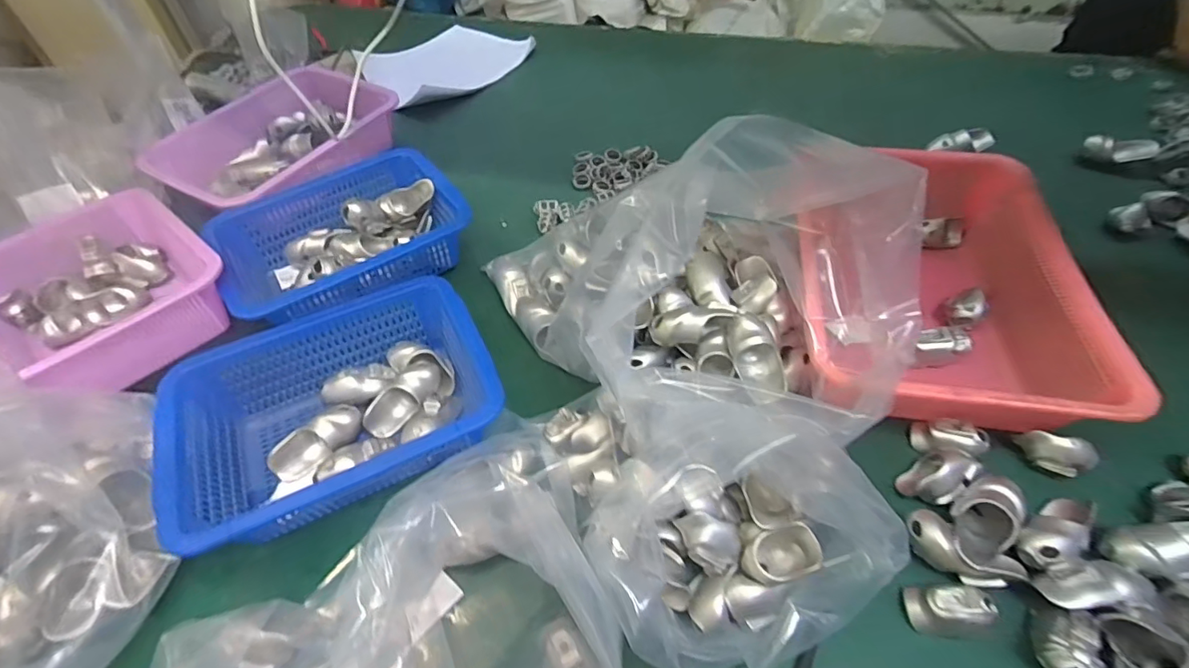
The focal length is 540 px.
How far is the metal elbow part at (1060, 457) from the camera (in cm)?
47.6
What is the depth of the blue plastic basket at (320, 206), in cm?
63.5
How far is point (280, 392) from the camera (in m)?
0.462
